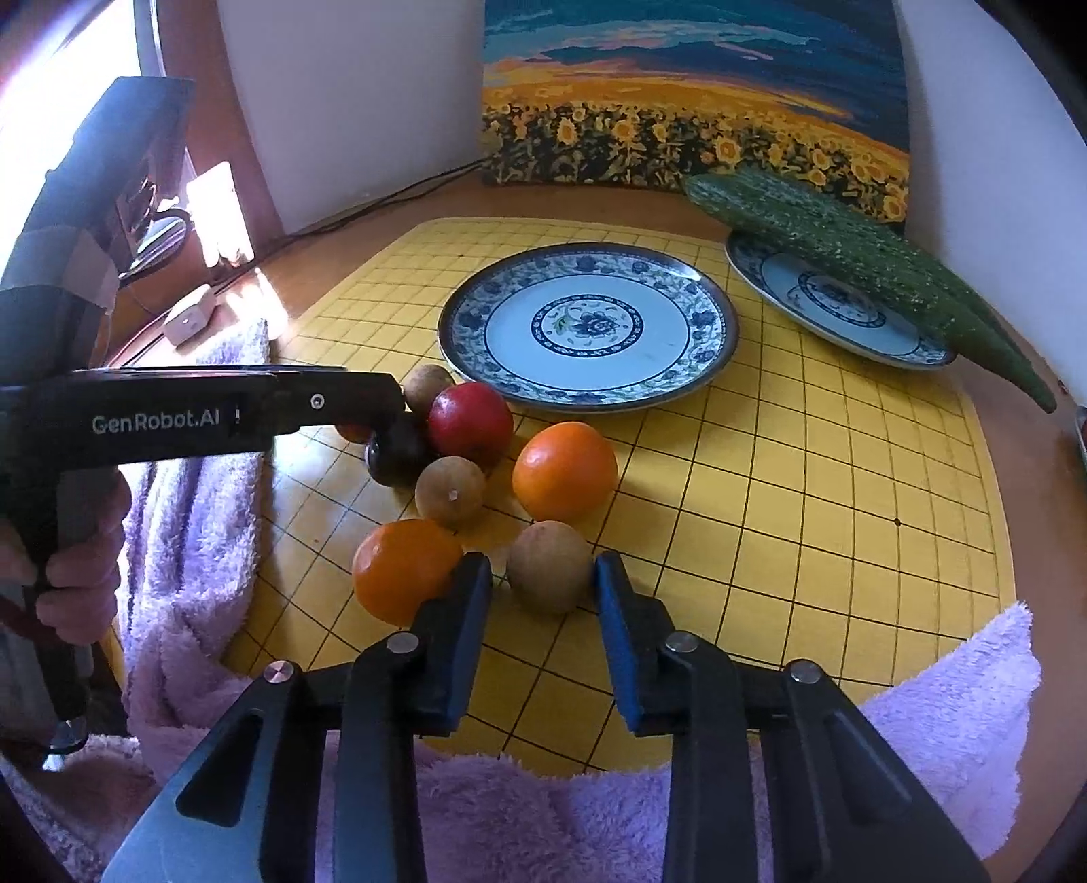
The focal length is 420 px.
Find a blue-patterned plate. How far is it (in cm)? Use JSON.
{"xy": [588, 327], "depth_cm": 20.2}
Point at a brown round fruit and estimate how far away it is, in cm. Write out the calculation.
Position in the image: (549, 566)
Edges: (542, 613), (555, 521)
Span in the image = sqrt((555 - 542)^2 + (613 - 521)^2) = 93 px
Physical span ≈ 2.6 cm
Depth = focal length * physical span / span in the image = 420 * 2.6 / 93 = 11.7 cm
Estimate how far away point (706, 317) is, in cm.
19.5
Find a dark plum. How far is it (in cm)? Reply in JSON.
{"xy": [398, 459], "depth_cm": 14.1}
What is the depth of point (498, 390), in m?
0.164
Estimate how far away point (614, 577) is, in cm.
10.2
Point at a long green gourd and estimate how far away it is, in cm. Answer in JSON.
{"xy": [863, 265], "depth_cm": 17.2}
